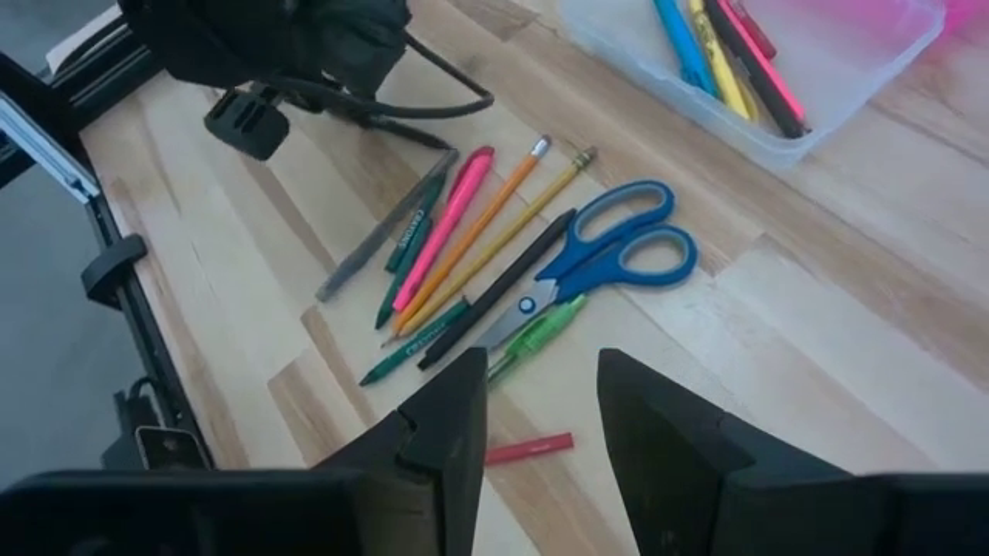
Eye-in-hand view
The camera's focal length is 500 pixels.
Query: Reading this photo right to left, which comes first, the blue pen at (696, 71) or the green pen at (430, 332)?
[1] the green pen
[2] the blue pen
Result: 2
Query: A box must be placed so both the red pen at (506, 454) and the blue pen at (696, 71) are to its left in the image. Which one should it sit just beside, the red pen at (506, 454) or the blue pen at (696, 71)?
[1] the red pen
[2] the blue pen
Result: 2
